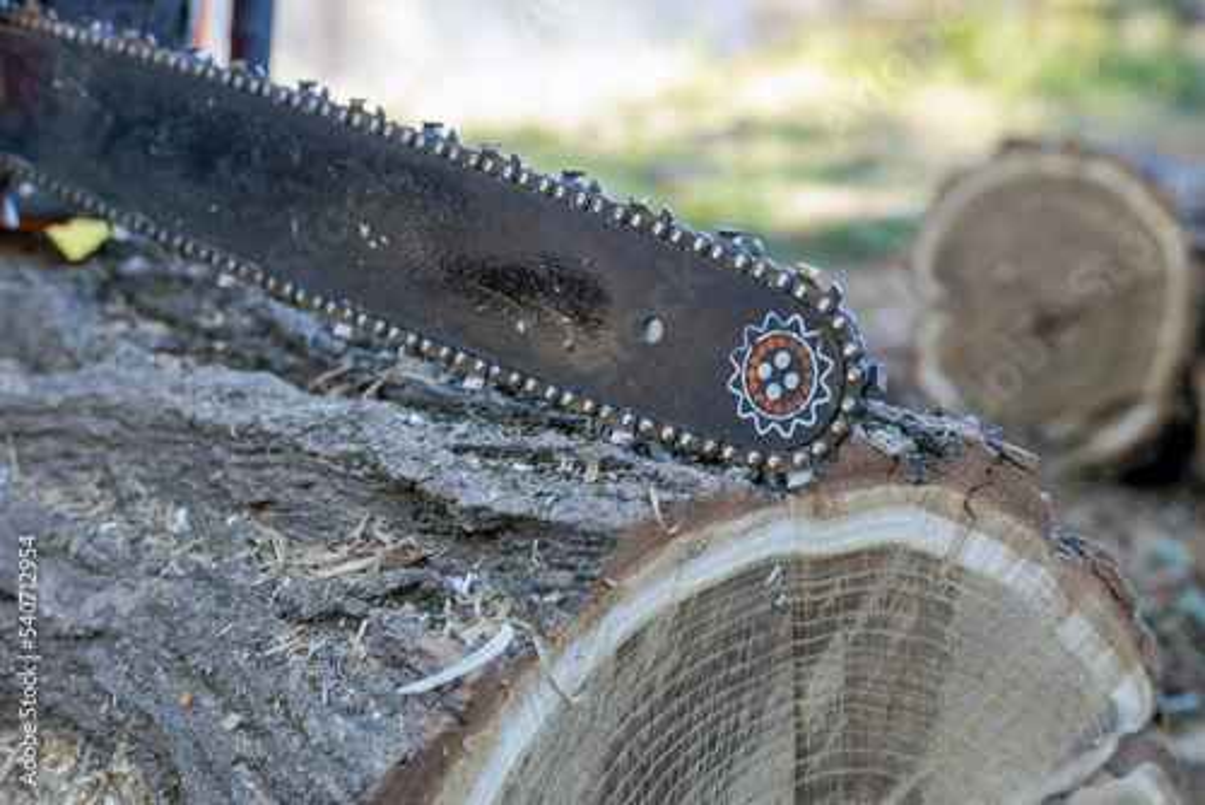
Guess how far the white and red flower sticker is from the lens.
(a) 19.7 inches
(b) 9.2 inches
a
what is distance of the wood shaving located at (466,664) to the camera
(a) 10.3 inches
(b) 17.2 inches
b
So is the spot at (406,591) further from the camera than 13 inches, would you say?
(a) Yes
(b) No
a
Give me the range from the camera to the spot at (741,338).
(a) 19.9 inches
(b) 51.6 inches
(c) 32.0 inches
a
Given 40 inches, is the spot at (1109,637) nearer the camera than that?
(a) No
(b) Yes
b
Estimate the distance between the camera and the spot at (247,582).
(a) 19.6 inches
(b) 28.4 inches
a
